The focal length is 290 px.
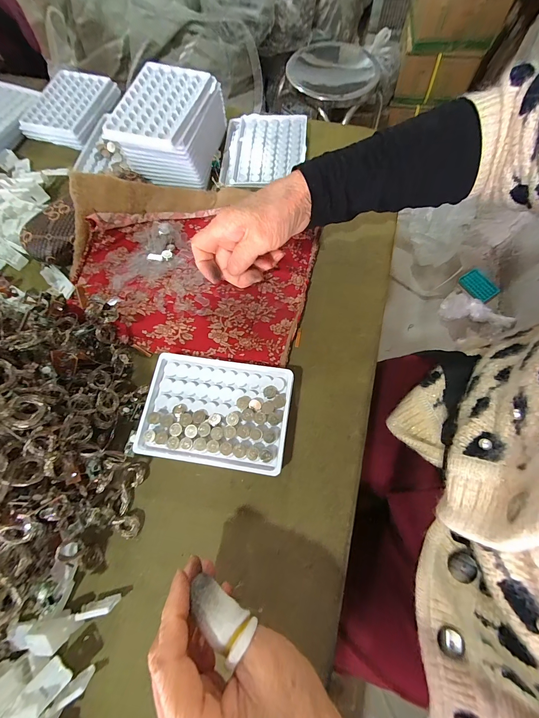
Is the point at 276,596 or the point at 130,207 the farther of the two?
the point at 130,207

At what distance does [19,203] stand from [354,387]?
0.46 m

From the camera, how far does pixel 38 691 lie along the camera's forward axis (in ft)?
0.65

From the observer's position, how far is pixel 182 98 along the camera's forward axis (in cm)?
33.6

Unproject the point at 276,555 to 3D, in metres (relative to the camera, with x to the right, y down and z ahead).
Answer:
(0.006, 0.167, 0.246)

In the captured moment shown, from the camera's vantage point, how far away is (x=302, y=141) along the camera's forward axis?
39.3 cm

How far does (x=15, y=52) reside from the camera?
74.8cm

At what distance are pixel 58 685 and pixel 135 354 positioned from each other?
25.5 centimetres

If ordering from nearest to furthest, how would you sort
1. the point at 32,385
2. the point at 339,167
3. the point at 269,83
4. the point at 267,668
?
the point at 267,668 < the point at 32,385 < the point at 339,167 < the point at 269,83

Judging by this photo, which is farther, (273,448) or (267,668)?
(273,448)

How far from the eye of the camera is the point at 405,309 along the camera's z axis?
1.16m

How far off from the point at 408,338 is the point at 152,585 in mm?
1111

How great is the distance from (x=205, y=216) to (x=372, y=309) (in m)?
0.23

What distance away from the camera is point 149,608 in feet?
0.77

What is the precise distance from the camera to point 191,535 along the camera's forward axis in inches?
9.90

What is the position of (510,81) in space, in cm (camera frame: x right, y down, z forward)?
(20.1, -23.1, 24.0)

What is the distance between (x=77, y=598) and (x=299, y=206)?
1.256ft

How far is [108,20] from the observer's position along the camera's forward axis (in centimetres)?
105.2

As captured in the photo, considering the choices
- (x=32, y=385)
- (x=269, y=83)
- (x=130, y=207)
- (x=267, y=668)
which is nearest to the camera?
(x=267, y=668)

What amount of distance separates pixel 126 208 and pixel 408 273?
3.712 ft

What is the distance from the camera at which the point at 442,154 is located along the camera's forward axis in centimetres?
25.8

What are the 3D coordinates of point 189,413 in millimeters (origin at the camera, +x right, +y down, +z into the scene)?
(-72, 49, 261)
